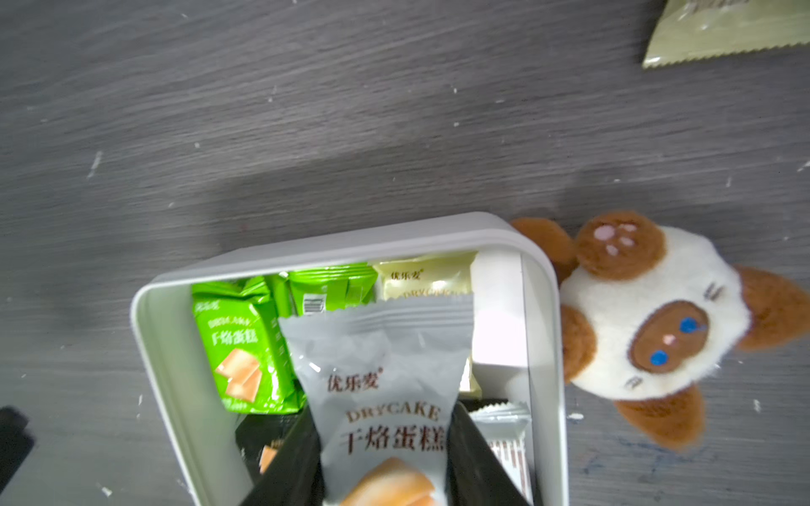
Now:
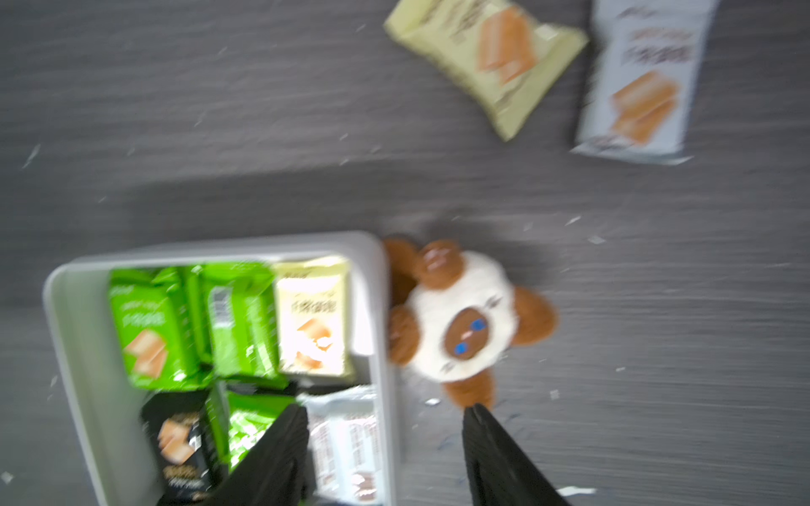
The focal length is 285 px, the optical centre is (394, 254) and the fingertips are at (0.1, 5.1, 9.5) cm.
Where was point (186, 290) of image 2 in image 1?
[275, 299]
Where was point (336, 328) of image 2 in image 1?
[459, 335]
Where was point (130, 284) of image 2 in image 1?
[216, 298]
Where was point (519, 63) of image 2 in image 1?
out of view
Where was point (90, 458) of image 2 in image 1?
[191, 487]
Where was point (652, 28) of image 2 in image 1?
out of view
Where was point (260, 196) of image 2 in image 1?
[349, 181]
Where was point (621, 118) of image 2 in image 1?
out of view
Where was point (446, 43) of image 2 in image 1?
out of view
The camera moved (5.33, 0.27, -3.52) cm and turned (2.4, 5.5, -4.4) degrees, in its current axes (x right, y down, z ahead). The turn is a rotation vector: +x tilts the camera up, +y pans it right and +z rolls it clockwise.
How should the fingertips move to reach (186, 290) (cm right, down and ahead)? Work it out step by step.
Same point in image 1: (275, 299)
Lens distortion: small
Corrected for the turn = (275, 299) rotated by (-2.4, -5.5, 4.4) degrees = (237, 303)
Parallax in x = 237 - 186 = 51 px
Pixels from centre = 237 - 394 = -157 px
Depth = (focal length * move right - pixels from centre * move ahead) / parallax = (285 * 5.33 - (-157) * (-3.52)) / 51 = (1519.05 - 552.64) / 51 = 966.41 / 51 = 18.9 cm
Right of the camera ≈ -13.7 cm
Down from the camera ≈ 2.2 cm
From the fingertips = (right, down, depth) - fingertips = (-13.7, 2.2, 18.9) - (0.1, 5.1, 9.5) = (-13.8, -2.9, 9.4) cm
Is that point where the fingertips would close? no
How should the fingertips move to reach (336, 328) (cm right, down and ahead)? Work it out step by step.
Same point in image 1: (459, 335)
Lens distortion: small
Corrected for the turn = (459, 335) rotated by (-2.4, -5.5, 4.4) degrees = (425, 350)
Parallax in x = 425 - 336 = 89 px
Pixels from centre = 425 - 394 = 31 px
Depth = (focal length * move right - pixels from centre * move ahead) / parallax = (285 * 5.33 - 31 * (-3.52)) / 89 = (1519.05 - (-109.12)) / 89 = 1628.17 / 89 = 18.3 cm
Right of the camera ≈ -3.7 cm
Down from the camera ≈ 4.5 cm
From the fingertips = (right, down, depth) - fingertips = (-3.7, 4.5, 18.3) - (0.1, 5.1, 9.5) = (-3.8, -0.6, 8.8) cm
Is that point where the fingertips would close? no
